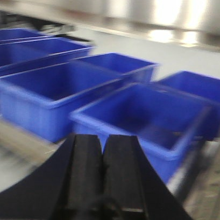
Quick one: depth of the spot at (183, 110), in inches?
42.4 in.
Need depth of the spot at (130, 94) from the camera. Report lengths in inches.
45.8 in.
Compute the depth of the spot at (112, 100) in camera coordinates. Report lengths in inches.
46.0 in.
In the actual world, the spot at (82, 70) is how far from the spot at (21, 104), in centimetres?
33.1 cm.
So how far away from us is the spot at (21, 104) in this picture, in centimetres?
102.0 cm.
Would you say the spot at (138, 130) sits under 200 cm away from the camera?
Yes.
